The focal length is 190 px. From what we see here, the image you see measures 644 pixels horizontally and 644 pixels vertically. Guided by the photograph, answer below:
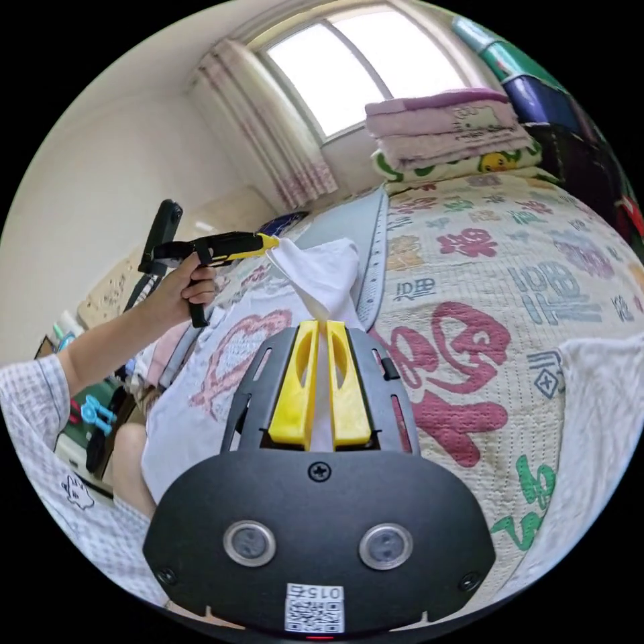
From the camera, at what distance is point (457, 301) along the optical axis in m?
0.387

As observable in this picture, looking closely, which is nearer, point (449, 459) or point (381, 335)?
point (449, 459)

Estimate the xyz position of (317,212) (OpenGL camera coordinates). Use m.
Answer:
(-0.068, 1.554, -2.172)

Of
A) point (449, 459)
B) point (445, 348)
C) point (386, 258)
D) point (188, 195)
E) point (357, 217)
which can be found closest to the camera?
point (449, 459)

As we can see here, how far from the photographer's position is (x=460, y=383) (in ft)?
0.916

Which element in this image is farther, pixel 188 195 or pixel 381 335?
pixel 188 195

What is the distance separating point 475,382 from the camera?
0.865 ft

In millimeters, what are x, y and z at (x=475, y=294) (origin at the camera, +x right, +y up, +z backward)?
(379, 90, -370)

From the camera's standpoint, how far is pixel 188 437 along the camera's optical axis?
1.568 ft

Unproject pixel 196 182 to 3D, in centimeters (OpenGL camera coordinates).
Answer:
(-197.8, 232.4, -196.8)

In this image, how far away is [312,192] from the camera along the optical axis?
2.203m

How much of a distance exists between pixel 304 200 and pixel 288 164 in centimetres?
60.0

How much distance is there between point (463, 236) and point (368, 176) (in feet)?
6.954

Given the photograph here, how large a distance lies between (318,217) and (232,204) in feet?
5.525

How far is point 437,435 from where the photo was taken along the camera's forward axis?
0.247 meters

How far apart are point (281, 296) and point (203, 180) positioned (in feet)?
10.082

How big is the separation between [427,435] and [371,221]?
1.105m

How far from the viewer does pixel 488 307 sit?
0.331 m

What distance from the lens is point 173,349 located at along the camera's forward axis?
84.2 centimetres

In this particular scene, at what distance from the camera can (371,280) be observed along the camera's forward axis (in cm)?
58.9

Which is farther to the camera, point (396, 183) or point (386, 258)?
point (396, 183)

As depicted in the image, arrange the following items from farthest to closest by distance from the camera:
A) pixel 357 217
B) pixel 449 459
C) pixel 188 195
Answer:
pixel 188 195, pixel 357 217, pixel 449 459

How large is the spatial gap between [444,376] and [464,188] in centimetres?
137.6
